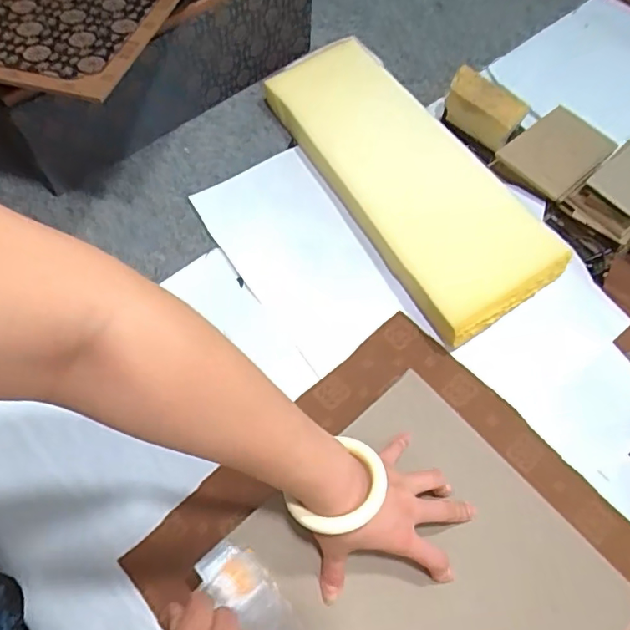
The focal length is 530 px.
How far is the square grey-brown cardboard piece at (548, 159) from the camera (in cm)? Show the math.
Opposite edges: (522, 186), (586, 122)
Physical size ≈ 12.1 cm
Apparent size = √((586 - 522)² + (186 - 122)²) = 91 px
Depth = focal length × physical size / apparent size = 530 × 12.1 / 91 = 70.5 cm
